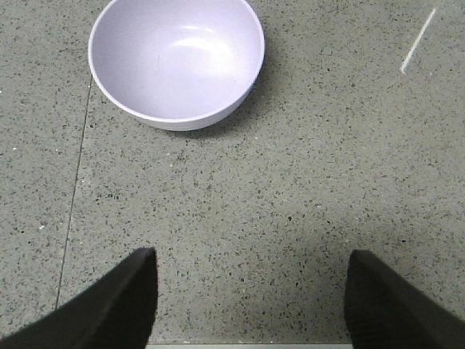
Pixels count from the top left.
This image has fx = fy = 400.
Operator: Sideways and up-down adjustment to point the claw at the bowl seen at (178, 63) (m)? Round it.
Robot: Left by 0.06 m, up by 0.04 m
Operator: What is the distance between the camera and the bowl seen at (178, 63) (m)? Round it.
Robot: 0.35 m
